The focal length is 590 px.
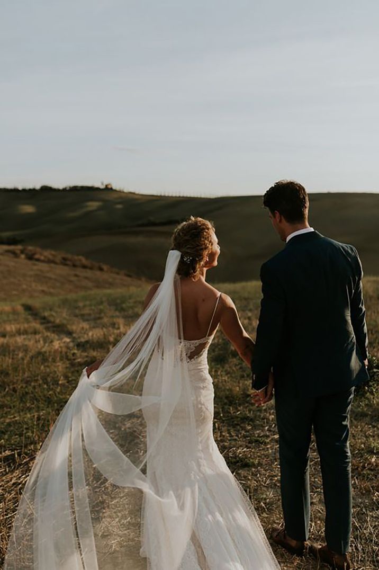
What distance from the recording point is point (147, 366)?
488cm

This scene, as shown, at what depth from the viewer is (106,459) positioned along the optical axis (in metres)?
4.56

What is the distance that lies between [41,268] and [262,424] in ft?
113

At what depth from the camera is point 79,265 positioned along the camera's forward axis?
44.3 metres

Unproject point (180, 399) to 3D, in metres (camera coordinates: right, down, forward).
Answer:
(-0.07, 0.89, 4.61)

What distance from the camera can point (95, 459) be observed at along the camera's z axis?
4.56 metres

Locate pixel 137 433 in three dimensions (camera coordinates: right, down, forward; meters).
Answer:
(-0.44, 1.25, 4.97)

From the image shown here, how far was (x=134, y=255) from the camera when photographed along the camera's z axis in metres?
52.8

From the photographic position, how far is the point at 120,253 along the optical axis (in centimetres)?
5341

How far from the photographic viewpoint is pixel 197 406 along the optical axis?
466 centimetres

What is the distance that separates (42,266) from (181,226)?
3826cm

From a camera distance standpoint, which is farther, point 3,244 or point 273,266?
point 3,244

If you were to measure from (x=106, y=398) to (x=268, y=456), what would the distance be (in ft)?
8.87

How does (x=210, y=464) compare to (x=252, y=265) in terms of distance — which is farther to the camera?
(x=252, y=265)

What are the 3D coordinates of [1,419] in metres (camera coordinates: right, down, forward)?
(-2.62, 1.88, 8.22)

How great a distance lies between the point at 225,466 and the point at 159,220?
75.3m

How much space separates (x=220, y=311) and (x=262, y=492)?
7.66ft

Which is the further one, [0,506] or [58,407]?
[58,407]

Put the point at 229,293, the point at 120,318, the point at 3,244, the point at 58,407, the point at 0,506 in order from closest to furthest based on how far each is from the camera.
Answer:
the point at 0,506
the point at 58,407
the point at 120,318
the point at 229,293
the point at 3,244

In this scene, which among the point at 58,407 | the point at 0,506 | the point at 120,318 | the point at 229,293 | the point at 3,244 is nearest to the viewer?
the point at 0,506

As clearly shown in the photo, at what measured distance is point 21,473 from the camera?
639 centimetres

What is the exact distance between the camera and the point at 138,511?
4500 mm

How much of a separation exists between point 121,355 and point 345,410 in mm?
1829
